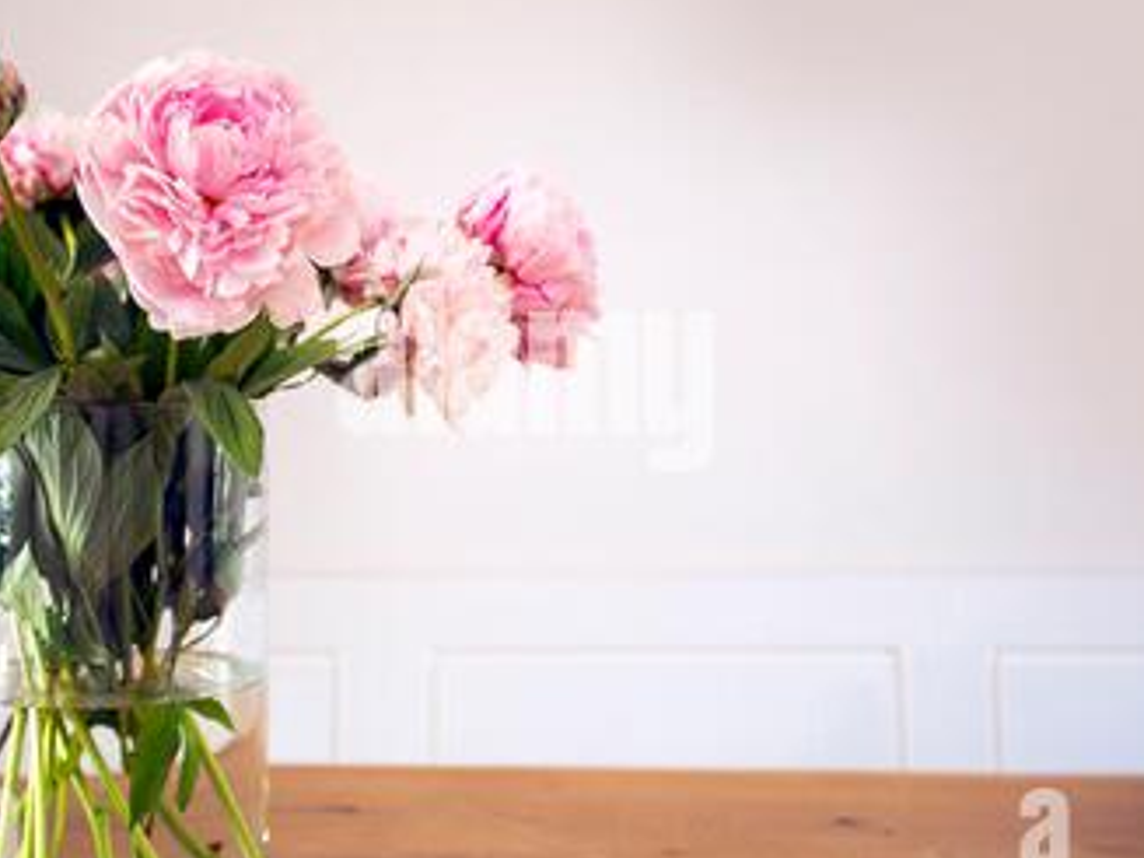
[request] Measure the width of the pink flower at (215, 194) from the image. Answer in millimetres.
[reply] Around 128 millimetres across.
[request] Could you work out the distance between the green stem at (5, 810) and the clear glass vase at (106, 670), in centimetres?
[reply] I'd say 8.0 centimetres.
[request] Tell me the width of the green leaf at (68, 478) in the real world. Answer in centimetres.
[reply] About 3.0 centimetres.
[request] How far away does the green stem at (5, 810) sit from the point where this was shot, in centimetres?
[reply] It's roughly 75.9 centimetres from the lens.
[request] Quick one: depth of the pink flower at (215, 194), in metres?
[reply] Around 0.691 metres.
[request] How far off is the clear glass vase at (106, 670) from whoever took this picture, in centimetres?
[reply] The clear glass vase at (106, 670) sits about 76.8 centimetres away.
